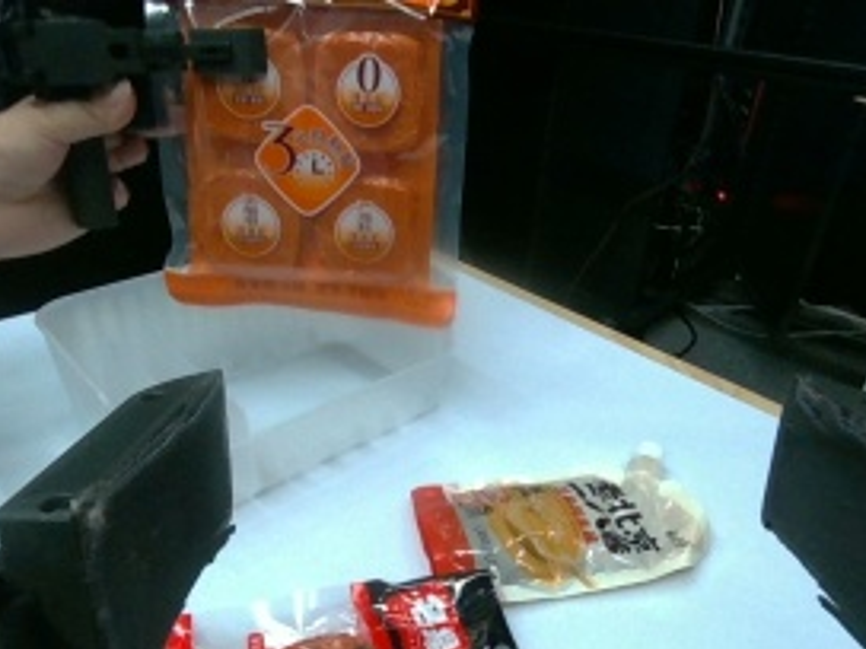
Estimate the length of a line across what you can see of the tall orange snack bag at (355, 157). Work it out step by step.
Physical span ≈ 16.4 cm
Edges: (187, 146), (460, 164)
Apparent span = sqrt((460 - 187)^2 + (164 - 146)^2) = 274 px
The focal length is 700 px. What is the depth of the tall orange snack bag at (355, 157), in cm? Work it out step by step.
Distance from the camera = focal length * physical span / apparent span = 700 * 16.4 / 274 = 41.9 cm
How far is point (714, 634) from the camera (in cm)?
34.1
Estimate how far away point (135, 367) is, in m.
0.459
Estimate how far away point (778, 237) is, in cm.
181.4
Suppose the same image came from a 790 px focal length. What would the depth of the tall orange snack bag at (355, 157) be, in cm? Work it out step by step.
Distance from the camera = focal length * physical span / apparent span = 790 * 16.4 / 274 = 47.3 cm
